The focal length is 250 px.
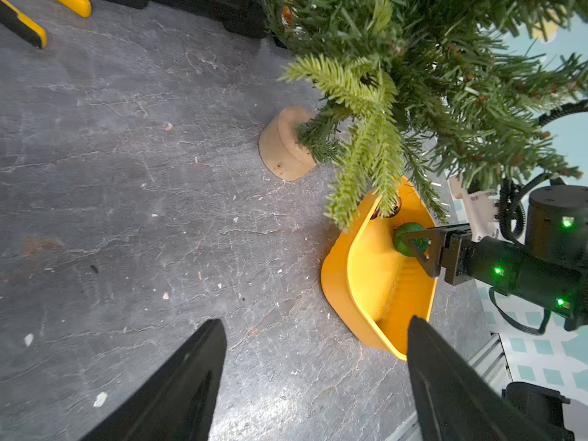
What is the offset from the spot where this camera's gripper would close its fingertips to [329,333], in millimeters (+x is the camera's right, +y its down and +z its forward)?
(38, 85, 216)

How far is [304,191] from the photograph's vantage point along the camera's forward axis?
347mm

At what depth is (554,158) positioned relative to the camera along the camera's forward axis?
0.133 meters

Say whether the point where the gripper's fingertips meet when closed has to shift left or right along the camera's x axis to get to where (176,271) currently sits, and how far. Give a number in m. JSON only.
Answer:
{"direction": "left", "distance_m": 0.112}

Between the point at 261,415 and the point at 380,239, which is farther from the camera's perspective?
the point at 380,239

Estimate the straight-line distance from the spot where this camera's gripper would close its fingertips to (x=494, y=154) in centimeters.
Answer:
14.3

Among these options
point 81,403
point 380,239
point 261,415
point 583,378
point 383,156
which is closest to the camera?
point 383,156

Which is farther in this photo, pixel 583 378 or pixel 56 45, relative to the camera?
pixel 583 378

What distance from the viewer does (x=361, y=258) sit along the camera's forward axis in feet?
1.247

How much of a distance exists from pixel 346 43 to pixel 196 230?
0.198m

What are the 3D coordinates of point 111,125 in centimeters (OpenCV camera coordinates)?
(-16.2, -8.0, 23.1)

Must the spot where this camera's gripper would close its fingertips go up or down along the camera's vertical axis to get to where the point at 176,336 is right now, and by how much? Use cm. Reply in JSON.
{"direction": "down", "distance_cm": 4.5}

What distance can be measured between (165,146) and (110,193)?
6.4 centimetres

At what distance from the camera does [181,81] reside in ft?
0.918

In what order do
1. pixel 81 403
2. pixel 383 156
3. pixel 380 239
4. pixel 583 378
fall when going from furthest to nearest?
pixel 583 378
pixel 380 239
pixel 81 403
pixel 383 156

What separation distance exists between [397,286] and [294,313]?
20.7 centimetres

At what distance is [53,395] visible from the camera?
0.175 meters

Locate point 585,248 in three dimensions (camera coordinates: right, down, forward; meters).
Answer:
(0.272, 0.024, 0.211)

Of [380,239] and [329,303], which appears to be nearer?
[329,303]

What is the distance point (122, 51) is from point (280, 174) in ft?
0.634

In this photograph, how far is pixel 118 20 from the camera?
256mm

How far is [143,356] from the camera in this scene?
20.5cm

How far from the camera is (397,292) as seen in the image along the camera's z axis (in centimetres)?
39.5

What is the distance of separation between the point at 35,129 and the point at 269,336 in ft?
0.844

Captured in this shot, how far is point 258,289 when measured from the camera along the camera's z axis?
274 mm

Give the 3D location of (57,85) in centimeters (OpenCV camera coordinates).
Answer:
(-19.4, -10.4, 21.5)

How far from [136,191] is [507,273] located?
0.402m
